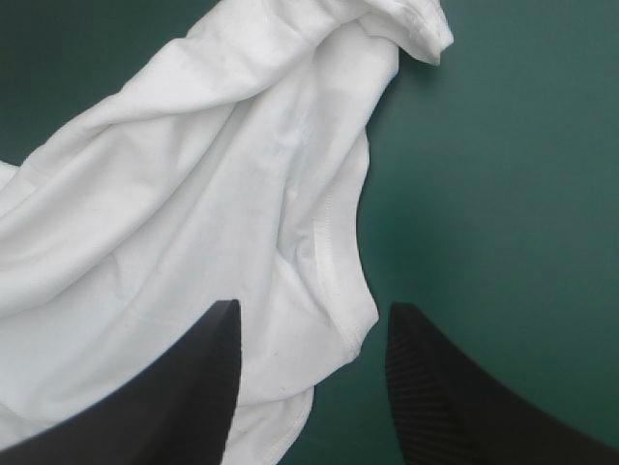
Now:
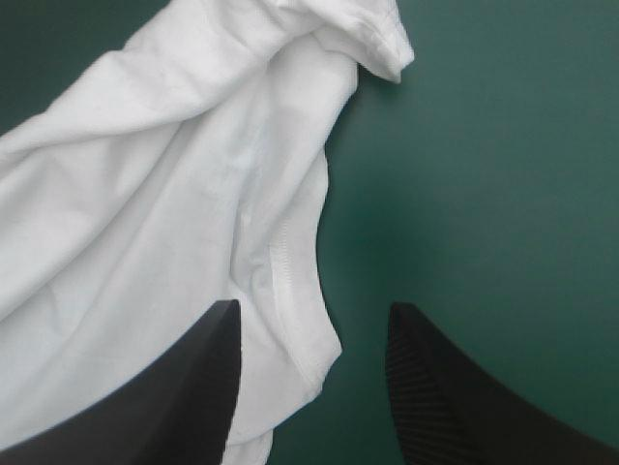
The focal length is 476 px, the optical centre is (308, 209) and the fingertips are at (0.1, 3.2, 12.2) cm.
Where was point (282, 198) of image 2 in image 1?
[327, 174]
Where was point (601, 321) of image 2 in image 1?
out of view
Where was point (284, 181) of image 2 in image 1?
[329, 158]
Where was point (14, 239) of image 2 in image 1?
[86, 210]
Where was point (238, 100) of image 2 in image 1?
[288, 83]
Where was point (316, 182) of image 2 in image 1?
[358, 159]
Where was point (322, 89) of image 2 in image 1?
[365, 72]
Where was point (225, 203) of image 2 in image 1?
[275, 179]
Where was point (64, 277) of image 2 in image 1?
[128, 245]
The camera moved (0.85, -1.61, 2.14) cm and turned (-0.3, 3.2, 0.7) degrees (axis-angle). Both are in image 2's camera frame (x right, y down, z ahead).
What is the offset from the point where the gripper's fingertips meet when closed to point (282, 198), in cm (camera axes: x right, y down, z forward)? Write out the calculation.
Match in image 1: (327, 174)
Lens distortion: small
Corrected for the turn = (327, 174) rotated by (0.3, -3.2, -0.7) degrees = (300, 171)
Disparity in y = 171 − 198 = -27 px
Pixels from centre = 171 − 209 = -38 px
Depth = (focal length × move down − pixels from centre × move ahead) / disparity = (476 × (-1.61) − (-38) × 2.14) / (-27) = (-766.36 − (-81.32)) / (-27) = -685.04 / (-27) = 25.4 cm
Right of the camera = (x − centre x) × depth / focal length = (282 − 308) × 25.4 / 476 = -1.4 cm
Down from the camera = (y − centre y) × depth / focal length = (198 − 209) × 25.4 / 476 = -0.6 cm
From the fingertips = (right, down, depth) − fingertips = (-1.4, -0.6, 25.4) − (0.1, 3.2, 12.2) = (-1.5, -3.8, 13.2) cm
Between the fingers? no
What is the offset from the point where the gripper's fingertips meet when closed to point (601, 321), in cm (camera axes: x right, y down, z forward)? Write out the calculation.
Match in image 1: out of view, so can't triangulate
Depth by eye ≈ 24.3 cm
Right of the camera ≈ 14.8 cm
Down from the camera ≈ 5.6 cm
From the fingertips = (right, down, depth) − fingertips = (14.8, 5.6, 24.3) − (0.1, 3.2, 12.2) = (14.7, 2.4, 12.1) cm
Between the fingers? no
